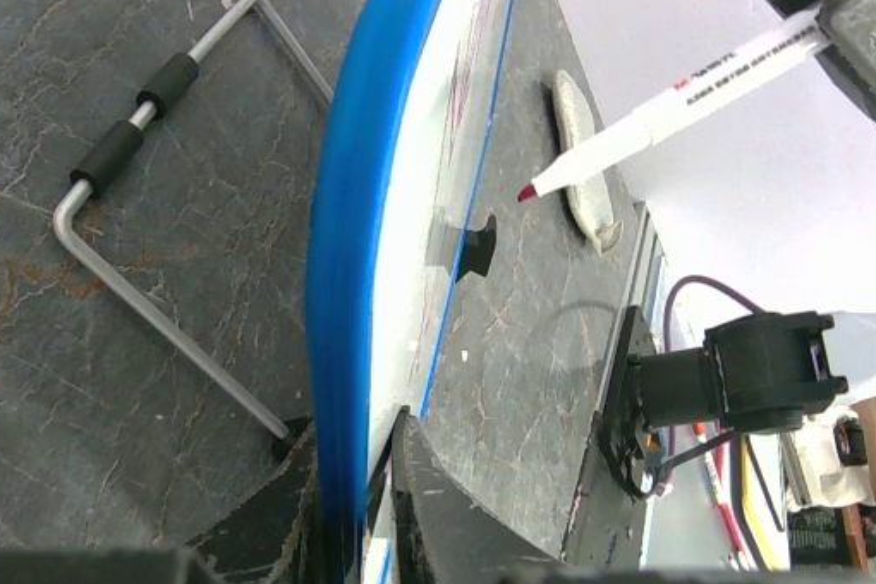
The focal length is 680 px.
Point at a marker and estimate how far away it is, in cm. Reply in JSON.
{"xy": [670, 100], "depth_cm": 15.9}
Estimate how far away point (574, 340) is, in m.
0.513
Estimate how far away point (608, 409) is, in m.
0.531
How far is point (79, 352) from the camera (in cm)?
18.7
